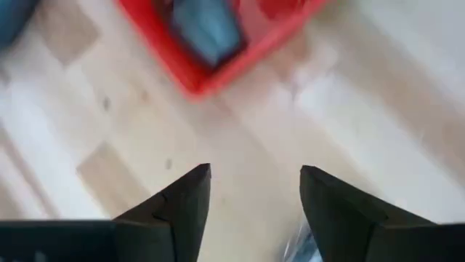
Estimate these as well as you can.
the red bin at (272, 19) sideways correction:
1.9 centimeters right
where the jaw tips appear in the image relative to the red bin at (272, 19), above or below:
below
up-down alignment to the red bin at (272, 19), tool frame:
7.4 centimeters up
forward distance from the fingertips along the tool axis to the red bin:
10.7 centimeters
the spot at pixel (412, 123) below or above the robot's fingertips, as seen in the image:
above
